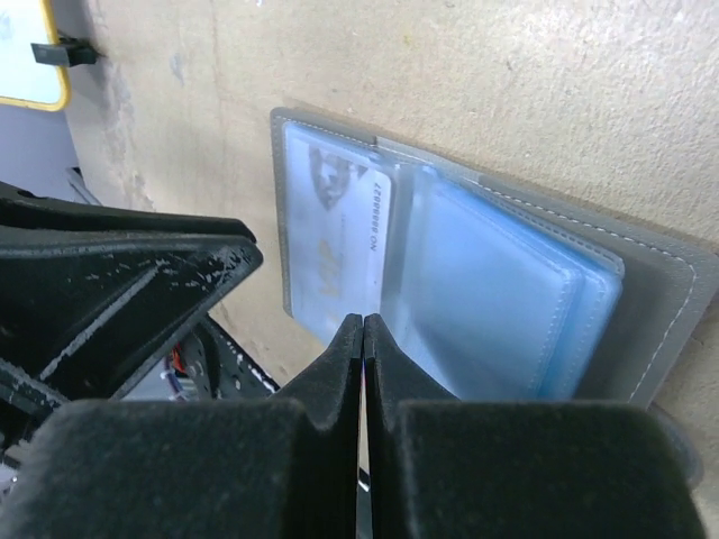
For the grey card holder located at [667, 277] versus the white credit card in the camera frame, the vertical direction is down.
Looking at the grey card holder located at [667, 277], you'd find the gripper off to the left in this shot.
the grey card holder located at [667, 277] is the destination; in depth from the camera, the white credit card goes closer
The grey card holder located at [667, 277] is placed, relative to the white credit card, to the right in this shot.
